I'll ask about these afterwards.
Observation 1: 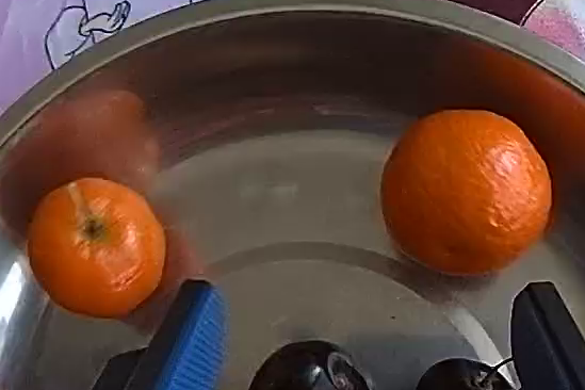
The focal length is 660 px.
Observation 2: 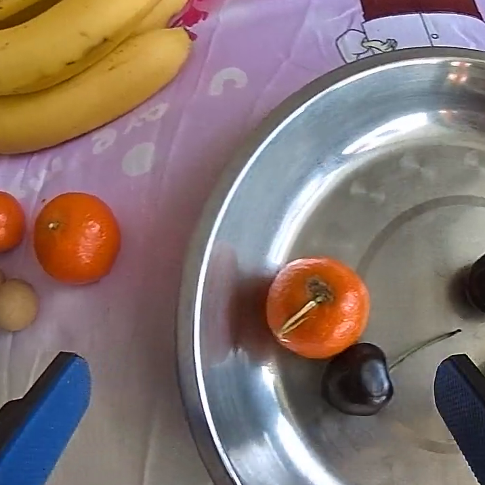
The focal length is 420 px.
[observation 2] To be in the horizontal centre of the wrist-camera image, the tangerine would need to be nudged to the left.
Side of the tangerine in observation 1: right.
